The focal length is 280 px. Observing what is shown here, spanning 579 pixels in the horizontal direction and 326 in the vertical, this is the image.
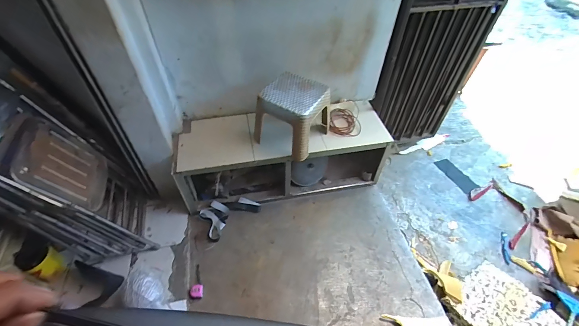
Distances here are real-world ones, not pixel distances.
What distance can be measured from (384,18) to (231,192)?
4.093 feet

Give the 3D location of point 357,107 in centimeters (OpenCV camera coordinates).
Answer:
(40.2, -33.0, 163.7)

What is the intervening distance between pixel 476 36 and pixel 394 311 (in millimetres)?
1567

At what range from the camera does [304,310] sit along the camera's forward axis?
4.285 feet

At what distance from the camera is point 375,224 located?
157.8 cm

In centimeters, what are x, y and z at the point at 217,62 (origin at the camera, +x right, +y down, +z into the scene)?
(-38.6, -54.1, 147.5)

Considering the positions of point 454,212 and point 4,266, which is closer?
point 4,266

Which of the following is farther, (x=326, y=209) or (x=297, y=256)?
(x=326, y=209)

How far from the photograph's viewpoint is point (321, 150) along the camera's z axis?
4.969 ft

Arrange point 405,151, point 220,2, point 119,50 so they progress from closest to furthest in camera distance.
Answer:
point 119,50 < point 220,2 < point 405,151

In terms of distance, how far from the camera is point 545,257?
5.232 feet

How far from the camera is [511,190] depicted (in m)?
2.00

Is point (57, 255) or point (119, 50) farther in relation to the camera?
point (57, 255)

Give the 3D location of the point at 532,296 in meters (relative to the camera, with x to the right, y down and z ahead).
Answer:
(1.212, 0.668, 1.375)

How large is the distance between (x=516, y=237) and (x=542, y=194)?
585 millimetres

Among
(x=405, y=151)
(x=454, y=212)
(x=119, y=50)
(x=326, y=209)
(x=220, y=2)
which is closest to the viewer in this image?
(x=119, y=50)

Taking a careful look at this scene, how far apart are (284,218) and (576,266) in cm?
165.6

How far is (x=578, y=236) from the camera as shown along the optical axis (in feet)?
5.29

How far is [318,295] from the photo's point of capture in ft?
4.44

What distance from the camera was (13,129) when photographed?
106.6 centimetres

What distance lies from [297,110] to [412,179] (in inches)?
46.37

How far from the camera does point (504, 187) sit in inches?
78.13

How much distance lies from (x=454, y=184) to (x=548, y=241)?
1.969 ft
